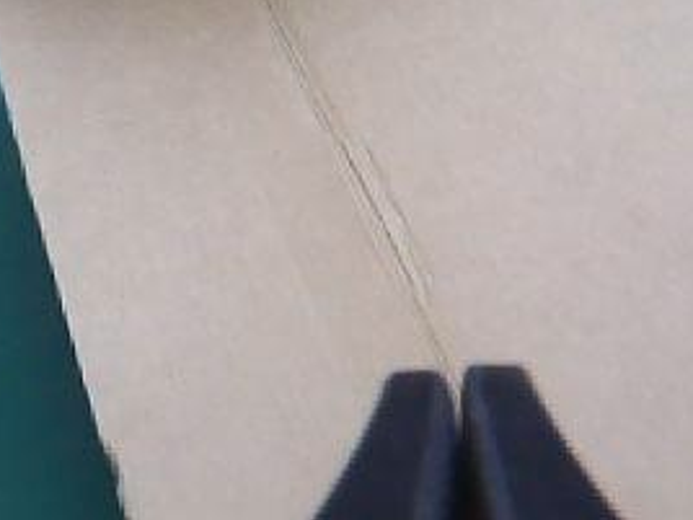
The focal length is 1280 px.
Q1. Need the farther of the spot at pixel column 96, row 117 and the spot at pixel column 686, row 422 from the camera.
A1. spot at pixel column 96, row 117

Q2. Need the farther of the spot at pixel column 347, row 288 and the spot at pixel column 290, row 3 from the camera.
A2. spot at pixel column 290, row 3

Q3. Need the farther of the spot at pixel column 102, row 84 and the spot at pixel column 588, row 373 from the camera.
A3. spot at pixel column 102, row 84

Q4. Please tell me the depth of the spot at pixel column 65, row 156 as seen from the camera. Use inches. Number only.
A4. 15.7

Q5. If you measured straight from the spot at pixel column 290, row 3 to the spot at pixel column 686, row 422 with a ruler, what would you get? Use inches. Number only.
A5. 8.3

